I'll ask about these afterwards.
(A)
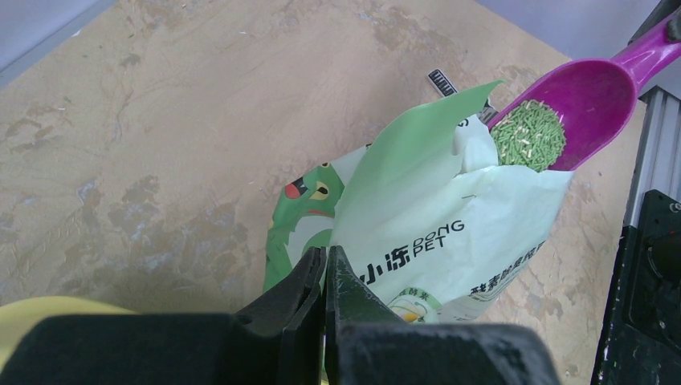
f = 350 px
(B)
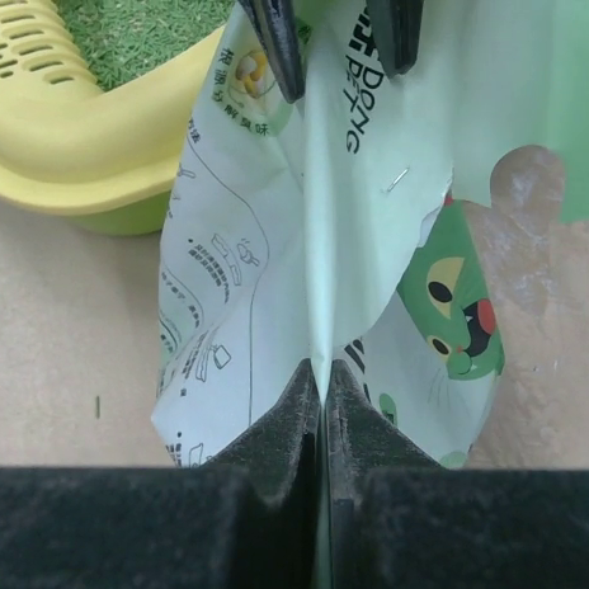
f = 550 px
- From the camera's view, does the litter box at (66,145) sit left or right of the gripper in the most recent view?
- Left
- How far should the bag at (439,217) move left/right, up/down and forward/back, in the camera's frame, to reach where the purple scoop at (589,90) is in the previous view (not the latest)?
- Right 10.7 cm, up 7.8 cm and forward 3.8 cm
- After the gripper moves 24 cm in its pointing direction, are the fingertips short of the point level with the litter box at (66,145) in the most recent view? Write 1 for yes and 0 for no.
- 0
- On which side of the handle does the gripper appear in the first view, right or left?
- Left
